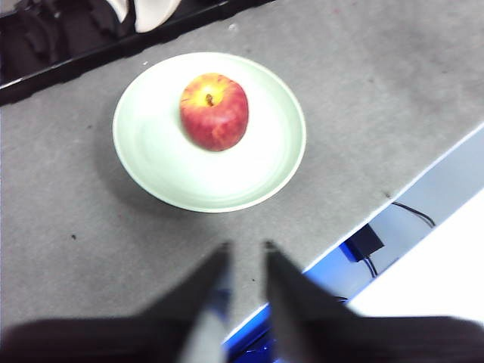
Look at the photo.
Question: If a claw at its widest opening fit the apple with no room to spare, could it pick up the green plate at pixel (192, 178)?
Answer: no

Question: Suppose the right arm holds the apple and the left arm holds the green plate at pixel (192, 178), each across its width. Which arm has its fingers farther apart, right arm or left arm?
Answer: left arm

